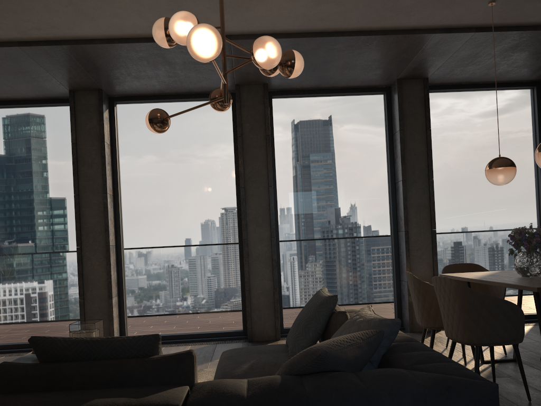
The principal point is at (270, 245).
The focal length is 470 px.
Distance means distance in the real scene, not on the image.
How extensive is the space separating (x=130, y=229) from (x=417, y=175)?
351 cm

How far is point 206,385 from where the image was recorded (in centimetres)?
172

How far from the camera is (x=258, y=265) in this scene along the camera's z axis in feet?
18.0

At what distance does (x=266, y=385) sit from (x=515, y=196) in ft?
17.5

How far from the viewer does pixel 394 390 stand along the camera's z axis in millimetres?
1634

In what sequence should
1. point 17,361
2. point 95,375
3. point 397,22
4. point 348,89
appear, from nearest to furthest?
point 95,375 → point 17,361 → point 397,22 → point 348,89

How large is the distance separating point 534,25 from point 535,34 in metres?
0.12

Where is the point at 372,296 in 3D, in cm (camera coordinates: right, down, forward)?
(127, 63, 580)

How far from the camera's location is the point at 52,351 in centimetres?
186

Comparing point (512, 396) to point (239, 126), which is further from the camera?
point (239, 126)

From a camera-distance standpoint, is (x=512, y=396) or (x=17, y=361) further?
(x=17, y=361)

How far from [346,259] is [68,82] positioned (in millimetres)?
3773

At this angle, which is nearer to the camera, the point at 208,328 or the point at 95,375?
the point at 95,375

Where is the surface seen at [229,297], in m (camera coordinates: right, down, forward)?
(-0.50, 0.64, 5.72)

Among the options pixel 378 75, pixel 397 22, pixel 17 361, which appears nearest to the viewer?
pixel 17 361

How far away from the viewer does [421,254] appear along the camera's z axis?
5556 mm

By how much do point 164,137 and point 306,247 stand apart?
86.8 inches

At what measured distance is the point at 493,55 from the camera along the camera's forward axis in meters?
4.96

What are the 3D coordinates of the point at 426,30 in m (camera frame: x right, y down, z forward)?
(1.45, -2.01, 4.36)

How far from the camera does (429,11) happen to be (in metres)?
4.03

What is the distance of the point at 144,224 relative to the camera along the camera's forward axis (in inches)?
224

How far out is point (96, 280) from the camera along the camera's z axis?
5.39m

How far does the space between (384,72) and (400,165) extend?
1078mm
